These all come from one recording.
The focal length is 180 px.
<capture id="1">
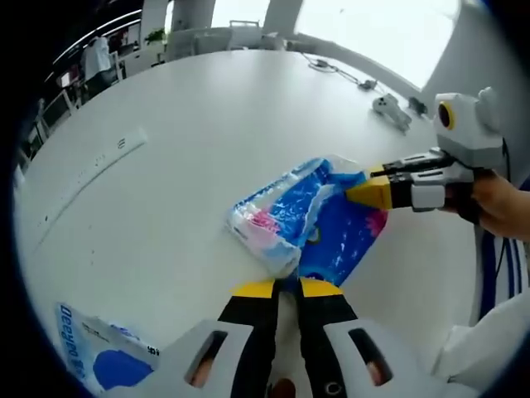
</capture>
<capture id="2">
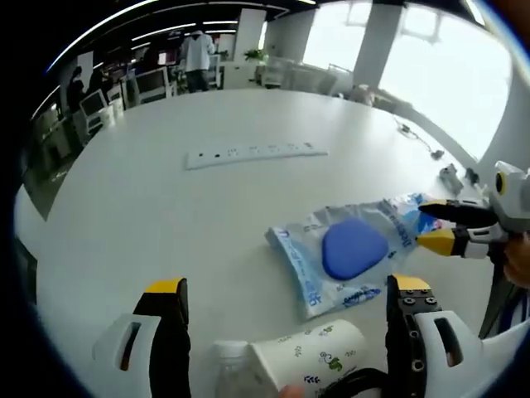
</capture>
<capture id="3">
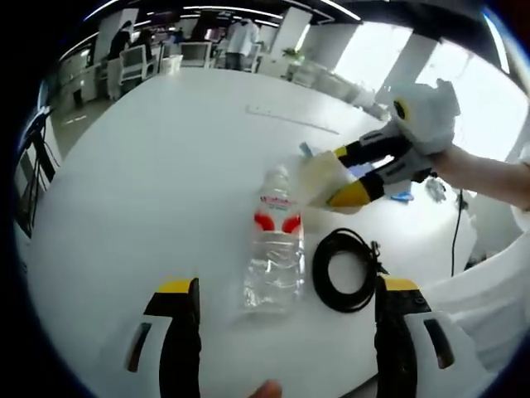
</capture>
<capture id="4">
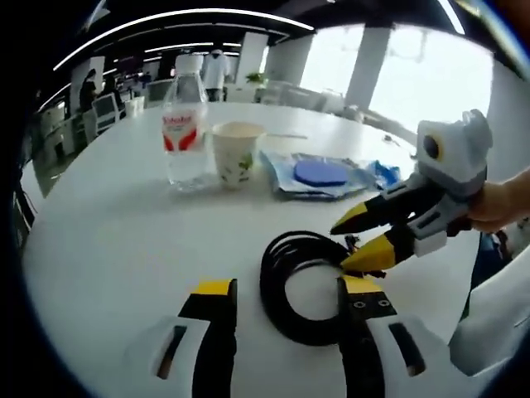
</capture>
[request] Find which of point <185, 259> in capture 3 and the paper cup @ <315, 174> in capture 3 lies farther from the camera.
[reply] That would be the paper cup @ <315, 174> in capture 3.
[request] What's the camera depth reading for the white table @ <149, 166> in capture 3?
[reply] Around 207 mm.
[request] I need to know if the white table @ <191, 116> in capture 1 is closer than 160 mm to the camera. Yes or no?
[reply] No
